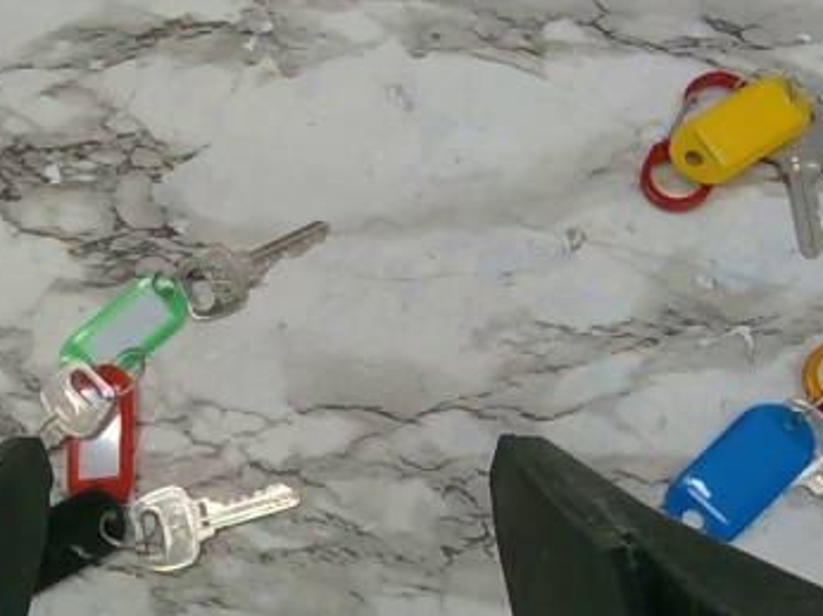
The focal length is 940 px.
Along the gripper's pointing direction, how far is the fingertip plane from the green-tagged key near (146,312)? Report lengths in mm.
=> 126
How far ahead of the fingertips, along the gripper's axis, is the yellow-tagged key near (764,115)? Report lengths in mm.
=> 153
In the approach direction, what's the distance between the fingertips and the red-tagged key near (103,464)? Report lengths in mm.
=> 79
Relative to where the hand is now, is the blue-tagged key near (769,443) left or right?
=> right
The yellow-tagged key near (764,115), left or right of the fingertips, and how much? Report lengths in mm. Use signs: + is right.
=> 149
